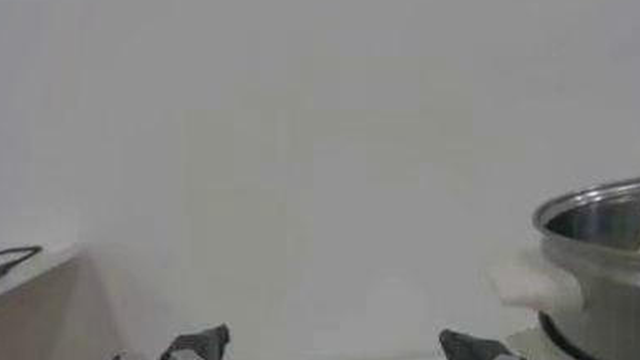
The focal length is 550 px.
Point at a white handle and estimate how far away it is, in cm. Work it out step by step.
Pixel: (533, 284)
Edges: (494, 291), (572, 275)
Size in pixels = sqrt((572 - 494)**2 + (291 - 275)**2) = 80 px
Physical size ~ 4.4 cm
Depth = focal length * physical size / size in pixels = 550 * 4.4 / 80 = 30.2 cm
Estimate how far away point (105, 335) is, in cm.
73.1
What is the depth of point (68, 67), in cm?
68.4
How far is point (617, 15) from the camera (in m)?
0.61
